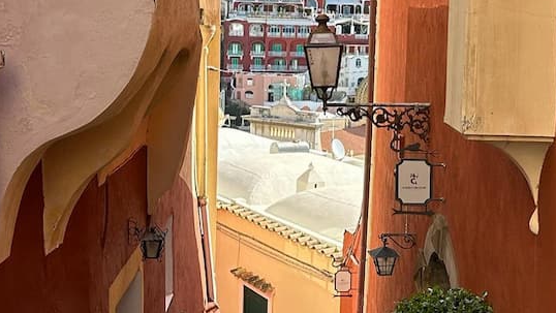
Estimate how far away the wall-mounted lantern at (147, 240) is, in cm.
749.6
